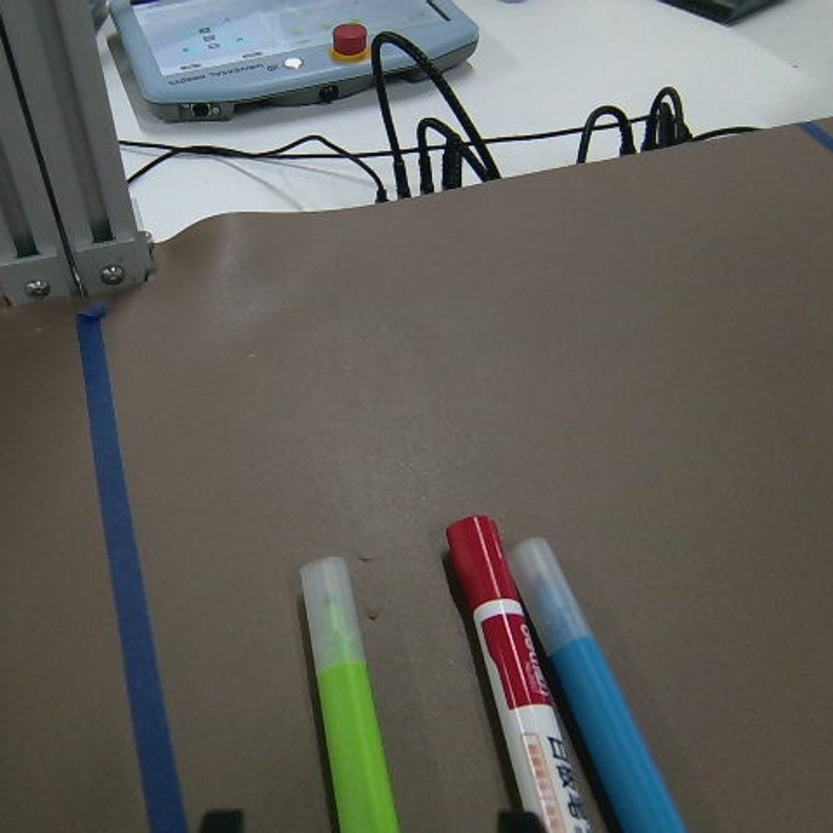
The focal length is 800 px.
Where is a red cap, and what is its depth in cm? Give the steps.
Pixel: (479, 564)
Endpoints: (465, 518), (491, 599)
Apparent size = √((491 - 465)² + (599 - 518)²) = 85 px
Real size ≈ 2.9 cm
Distance = focal length · real size / apparent size = 800 · 2.9 / 85 = 27.3 cm
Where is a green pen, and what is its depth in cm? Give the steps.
Pixel: (360, 776)
Endpoints: (320, 702), (369, 693)
Apparent size = √((369 - 320)² + (702 - 693)²) = 50 px
Real size ≈ 1.5 cm
Distance = focal length · real size / apparent size = 800 · 1.5 / 50 = 24.0 cm
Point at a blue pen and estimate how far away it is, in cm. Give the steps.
Pixel: (634, 785)
Endpoints: (570, 702), (615, 680)
Apparent size = √((615 - 570)² + (702 - 680)²) = 50 px
Real size ≈ 1.4 cm
Distance = focal length · real size / apparent size = 800 · 1.4 / 50 = 22.4 cm
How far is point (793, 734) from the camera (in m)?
0.23
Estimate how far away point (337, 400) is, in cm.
31.8
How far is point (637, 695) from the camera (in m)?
0.24
